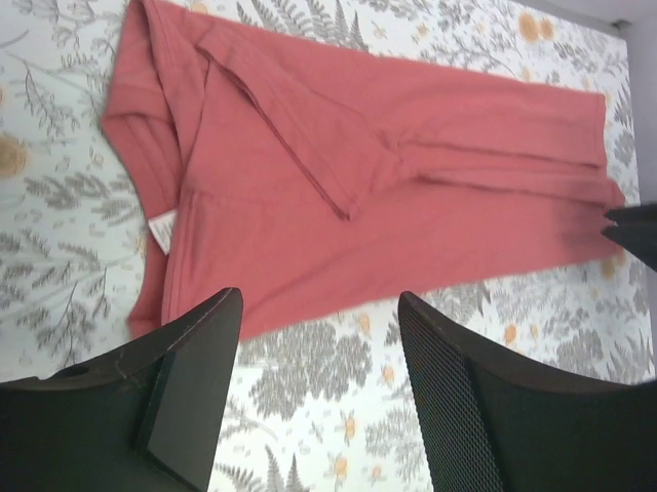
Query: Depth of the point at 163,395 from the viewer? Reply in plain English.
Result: 0.078 metres.
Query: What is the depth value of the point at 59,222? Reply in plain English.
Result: It's 0.271 metres away.
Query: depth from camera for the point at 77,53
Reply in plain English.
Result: 0.282 metres.
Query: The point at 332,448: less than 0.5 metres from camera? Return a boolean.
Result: True
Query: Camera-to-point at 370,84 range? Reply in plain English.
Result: 0.390 metres, roughly.
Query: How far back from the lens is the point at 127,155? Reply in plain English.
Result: The depth is 0.289 metres.
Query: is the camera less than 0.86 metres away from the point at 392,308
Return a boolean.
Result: True
